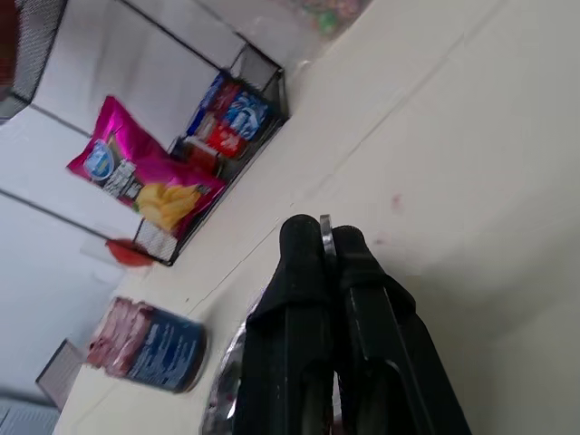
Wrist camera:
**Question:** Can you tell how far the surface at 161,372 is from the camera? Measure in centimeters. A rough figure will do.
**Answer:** Around 26 centimeters.

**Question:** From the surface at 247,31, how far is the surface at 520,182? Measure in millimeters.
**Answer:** Best guess: 450 millimeters.

